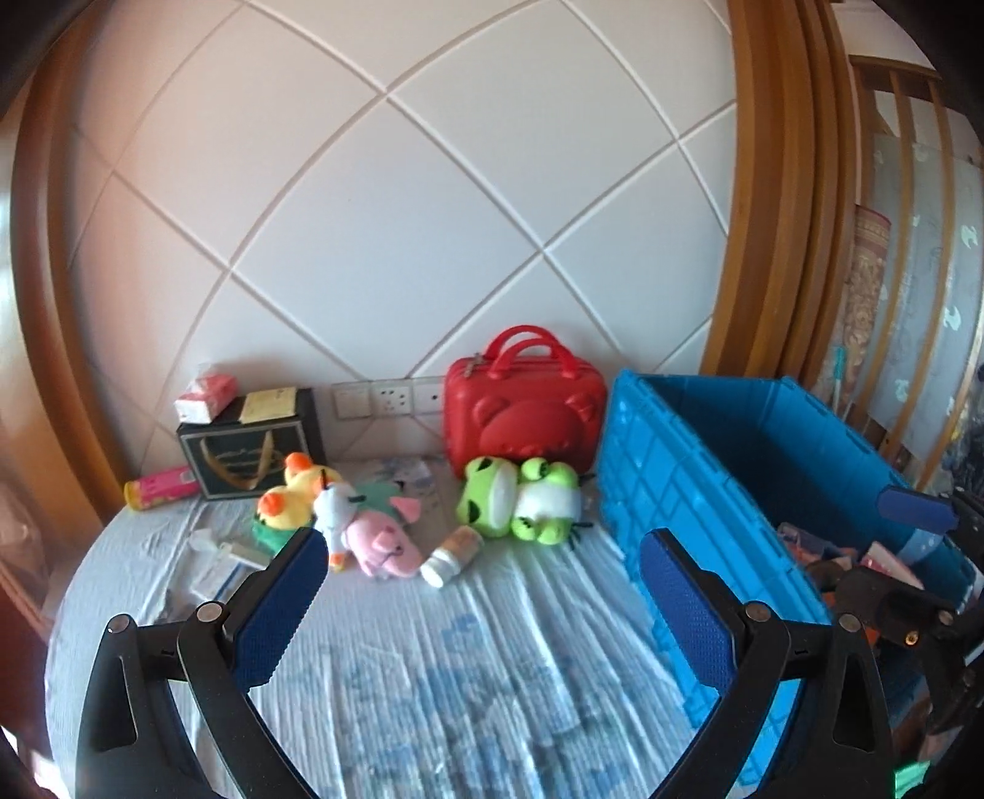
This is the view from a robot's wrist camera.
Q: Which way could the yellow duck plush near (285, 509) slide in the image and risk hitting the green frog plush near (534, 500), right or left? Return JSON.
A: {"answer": "right"}
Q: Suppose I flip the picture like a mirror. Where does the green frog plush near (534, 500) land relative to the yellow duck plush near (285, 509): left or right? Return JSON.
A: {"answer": "left"}
